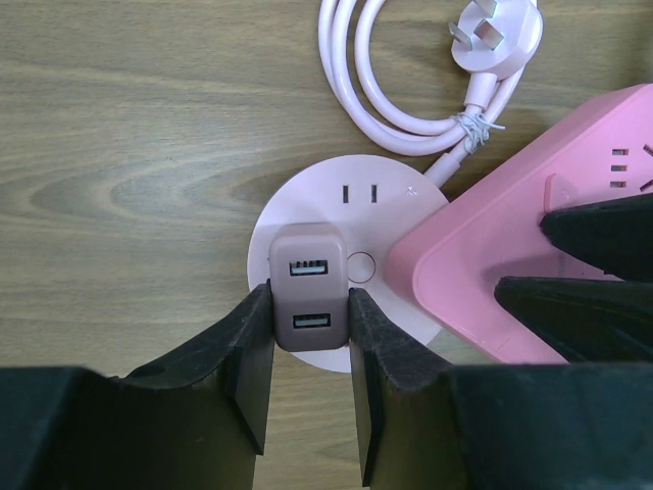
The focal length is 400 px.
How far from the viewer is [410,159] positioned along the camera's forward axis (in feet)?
0.663

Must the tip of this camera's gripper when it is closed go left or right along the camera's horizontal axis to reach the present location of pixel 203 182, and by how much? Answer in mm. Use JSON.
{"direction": "left", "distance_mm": 55}

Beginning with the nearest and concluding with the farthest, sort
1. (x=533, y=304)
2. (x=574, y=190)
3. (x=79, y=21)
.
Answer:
(x=533, y=304) → (x=574, y=190) → (x=79, y=21)

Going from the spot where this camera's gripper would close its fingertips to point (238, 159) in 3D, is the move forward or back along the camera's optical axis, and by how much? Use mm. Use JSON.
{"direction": "forward", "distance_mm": 44}

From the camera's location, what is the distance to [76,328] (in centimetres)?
19.5

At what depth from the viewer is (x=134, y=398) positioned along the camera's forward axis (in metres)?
0.043

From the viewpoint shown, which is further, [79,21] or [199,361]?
[79,21]

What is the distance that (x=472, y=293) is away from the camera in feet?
0.494

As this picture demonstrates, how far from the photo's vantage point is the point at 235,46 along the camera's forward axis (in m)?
0.186

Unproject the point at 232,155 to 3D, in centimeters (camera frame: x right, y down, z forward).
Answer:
(-4.7, -4.6, 19.2)

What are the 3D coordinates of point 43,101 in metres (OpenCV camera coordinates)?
(-0.130, -0.068, 0.179)

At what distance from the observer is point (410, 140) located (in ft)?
0.633

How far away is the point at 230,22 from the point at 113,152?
0.267 feet

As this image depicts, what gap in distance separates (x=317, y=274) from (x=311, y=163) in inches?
3.33

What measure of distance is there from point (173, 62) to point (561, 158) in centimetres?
17.2

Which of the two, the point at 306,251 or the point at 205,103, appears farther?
the point at 205,103

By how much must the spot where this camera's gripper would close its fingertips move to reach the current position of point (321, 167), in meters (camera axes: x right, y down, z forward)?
(0.003, -0.051, 0.021)

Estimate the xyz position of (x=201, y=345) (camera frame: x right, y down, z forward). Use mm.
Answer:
(-29, 21, 90)

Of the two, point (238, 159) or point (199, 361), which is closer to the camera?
point (199, 361)

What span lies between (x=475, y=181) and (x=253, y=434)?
0.552 feet

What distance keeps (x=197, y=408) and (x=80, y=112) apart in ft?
0.580

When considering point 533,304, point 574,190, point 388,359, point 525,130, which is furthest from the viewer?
point 525,130

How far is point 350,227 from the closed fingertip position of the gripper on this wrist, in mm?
40

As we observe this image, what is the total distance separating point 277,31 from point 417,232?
0.116m

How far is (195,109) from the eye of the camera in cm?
18.7

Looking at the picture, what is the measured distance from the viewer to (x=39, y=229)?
18.6cm

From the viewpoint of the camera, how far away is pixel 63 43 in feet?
0.580
